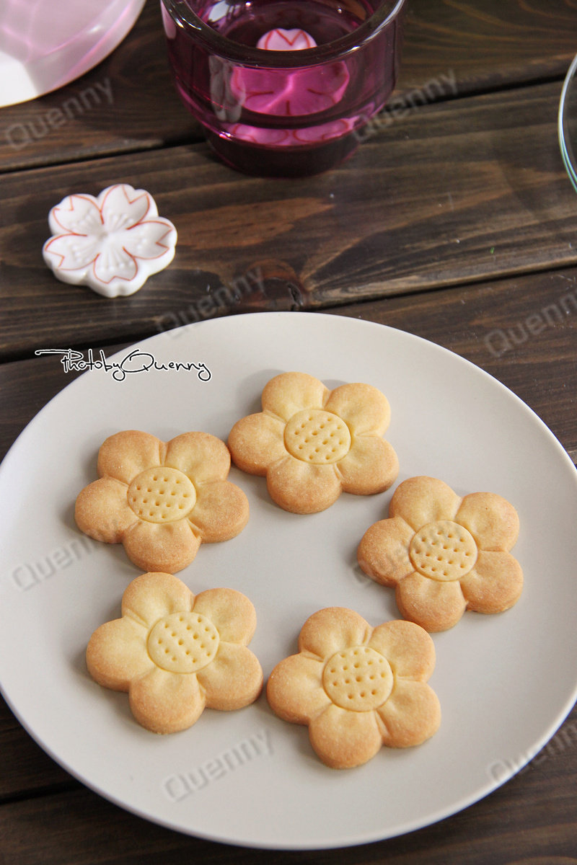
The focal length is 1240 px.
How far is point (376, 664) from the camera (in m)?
0.381
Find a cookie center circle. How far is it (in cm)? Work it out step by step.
Location: (182, 641)
Endpoints: (148, 648), (218, 636)
Apparent size = sqrt((218 - 148)^2 + (648 - 636)^2) = 71 px
Real size: about 2.2 cm
Depth = focal length * real size / apparent size = 1240 * 2.2 / 71 = 38.4 cm
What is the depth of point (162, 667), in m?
0.381
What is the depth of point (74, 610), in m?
0.396
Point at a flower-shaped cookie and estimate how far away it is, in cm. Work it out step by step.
Location: (177, 651)
Endpoints: (88, 648), (256, 658)
Apparent size = sqrt((256 - 88)^2 + (658 - 648)^2) = 168 px
Real size: about 5.2 cm
Depth = focal length * real size / apparent size = 1240 * 5.2 / 168 = 38.4 cm
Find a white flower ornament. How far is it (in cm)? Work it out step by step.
Location: (108, 241)
Endpoints: (44, 244), (176, 237)
Apparent size = sqrt((176 - 44)^2 + (244 - 237)^2) = 132 px
Real size: about 5.1 cm
Depth = focal length * real size / apparent size = 1240 * 5.1 / 132 = 47.9 cm
